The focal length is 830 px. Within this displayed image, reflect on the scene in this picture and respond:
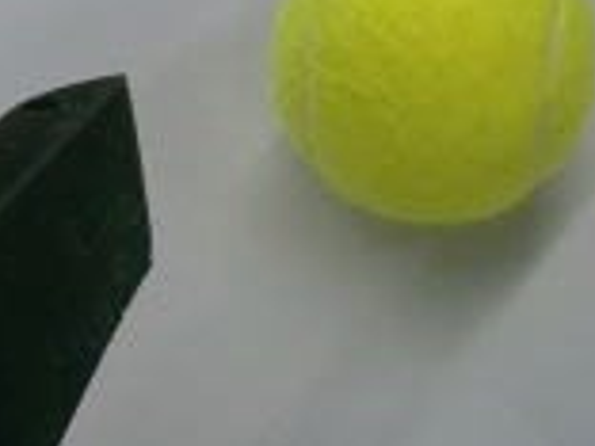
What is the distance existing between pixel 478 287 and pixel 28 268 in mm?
122

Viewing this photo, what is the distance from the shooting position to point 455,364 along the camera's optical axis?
0.578ft

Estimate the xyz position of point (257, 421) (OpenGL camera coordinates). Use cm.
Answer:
(-0.7, -4.0, -17.3)

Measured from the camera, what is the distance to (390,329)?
180 millimetres

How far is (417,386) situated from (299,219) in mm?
47

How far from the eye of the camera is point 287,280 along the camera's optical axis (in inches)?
7.34

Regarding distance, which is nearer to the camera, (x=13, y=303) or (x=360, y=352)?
(x=13, y=303)

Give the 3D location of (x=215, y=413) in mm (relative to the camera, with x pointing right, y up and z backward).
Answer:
(-16, -39, -174)

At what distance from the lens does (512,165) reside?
0.495 feet

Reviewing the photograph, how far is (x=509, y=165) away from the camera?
151 mm

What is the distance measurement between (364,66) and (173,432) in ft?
0.273

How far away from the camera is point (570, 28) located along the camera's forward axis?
5.80 inches

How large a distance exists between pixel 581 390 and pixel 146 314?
0.095m

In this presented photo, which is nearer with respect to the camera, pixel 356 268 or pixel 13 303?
pixel 13 303

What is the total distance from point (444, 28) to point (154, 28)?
0.101 metres

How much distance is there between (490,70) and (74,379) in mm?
87

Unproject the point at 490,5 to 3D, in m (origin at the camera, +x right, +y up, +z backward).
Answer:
(0.034, 0.038, -0.140)

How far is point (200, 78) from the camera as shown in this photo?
21.1 centimetres

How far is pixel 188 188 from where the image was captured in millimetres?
197

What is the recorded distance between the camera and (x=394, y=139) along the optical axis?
14.7 cm
